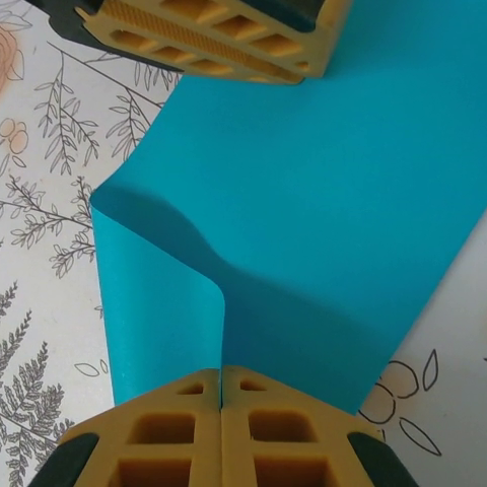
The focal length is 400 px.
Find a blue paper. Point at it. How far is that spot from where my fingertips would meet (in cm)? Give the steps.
Where the fingertips would meet: at (221, 388), depth ≈ 9.4 cm
Blue paper: at (325, 198), depth ≈ 10.6 cm
Ahead = object depth − fingertip depth = 10.6 − 9.4 = 1.2 cm
Right of the fingertips ≈ 2.8 cm
Down from the fingertips ≈ -4.6 cm
Total distance = √(ahead² + right² + down²) = √(1.2² + 2.8² + (-4.6)²) = 5.5 cm
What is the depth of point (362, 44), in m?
0.110
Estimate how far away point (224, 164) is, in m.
0.118
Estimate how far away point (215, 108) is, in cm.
12.3
